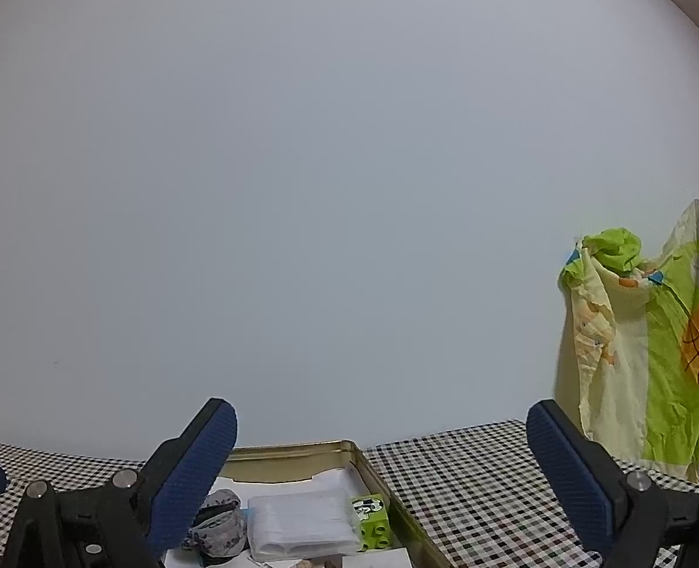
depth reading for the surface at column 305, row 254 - 44.8 centimetres.
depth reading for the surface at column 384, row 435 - 47.0 centimetres.
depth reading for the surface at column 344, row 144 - 46.8 centimetres.
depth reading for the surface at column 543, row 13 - 51.9 centimetres.
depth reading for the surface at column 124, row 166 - 40.1 centimetres.
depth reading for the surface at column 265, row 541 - 20.9 centimetres.
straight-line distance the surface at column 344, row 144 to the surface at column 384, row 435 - 40.1 centimetres.
